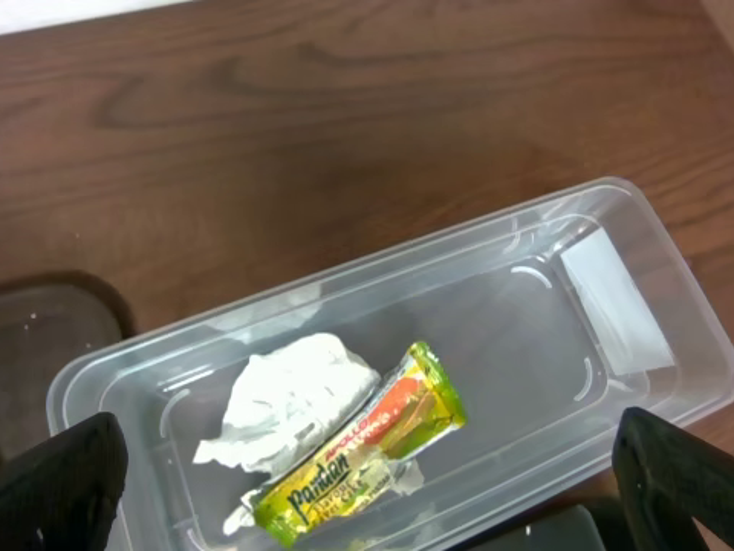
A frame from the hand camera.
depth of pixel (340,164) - 0.378 meters.
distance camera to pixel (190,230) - 0.347 meters.
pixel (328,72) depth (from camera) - 0.401 meters.
